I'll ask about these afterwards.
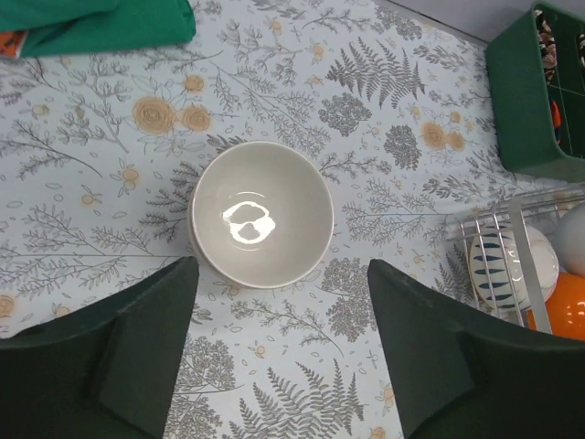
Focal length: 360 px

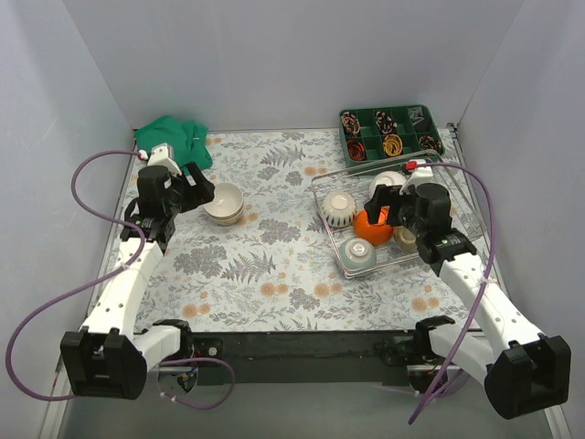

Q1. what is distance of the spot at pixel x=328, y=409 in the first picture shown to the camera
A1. Somewhere near 35.9 cm.

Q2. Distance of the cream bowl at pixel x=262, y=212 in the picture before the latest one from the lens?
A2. I'd estimate 34.5 cm.

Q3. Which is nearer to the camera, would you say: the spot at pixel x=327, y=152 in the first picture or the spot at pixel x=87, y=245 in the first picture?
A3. Should be the spot at pixel x=87, y=245 in the first picture.

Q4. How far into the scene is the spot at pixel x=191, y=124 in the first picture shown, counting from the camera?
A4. I'd say 36.1 cm.

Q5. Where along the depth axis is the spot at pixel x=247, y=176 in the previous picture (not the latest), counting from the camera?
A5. It's roughly 32.8 cm from the lens.

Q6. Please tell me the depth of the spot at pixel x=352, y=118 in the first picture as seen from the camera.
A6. 43.9 cm, roughly.

